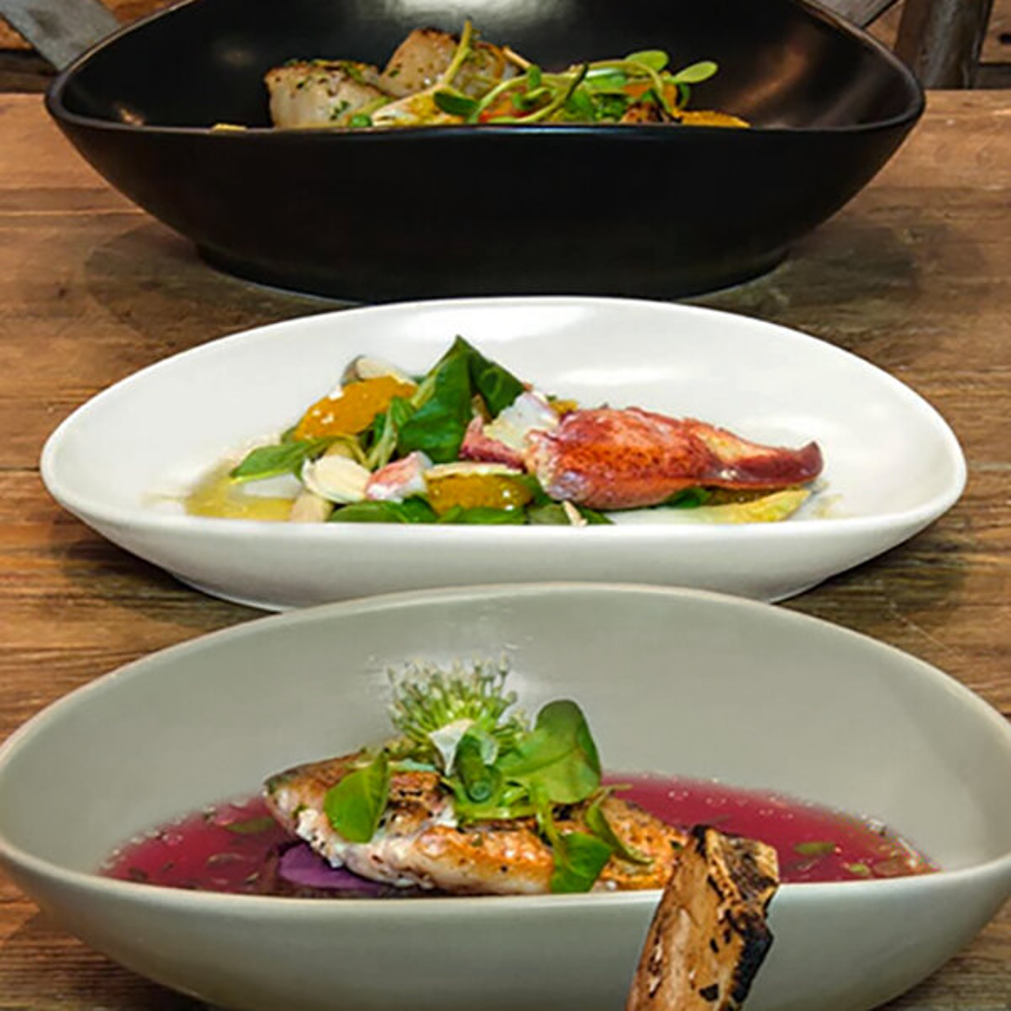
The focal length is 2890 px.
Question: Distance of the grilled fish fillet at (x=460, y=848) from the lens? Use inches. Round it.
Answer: 27 inches.

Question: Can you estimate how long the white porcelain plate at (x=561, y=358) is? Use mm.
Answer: 292 millimeters.

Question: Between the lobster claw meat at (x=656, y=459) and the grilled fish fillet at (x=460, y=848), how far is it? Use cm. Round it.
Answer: 21 centimeters.

